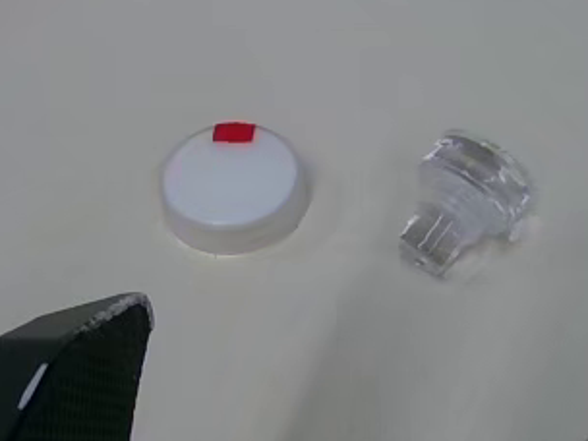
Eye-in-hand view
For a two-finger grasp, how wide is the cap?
0.041 m
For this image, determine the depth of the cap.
0.208 m
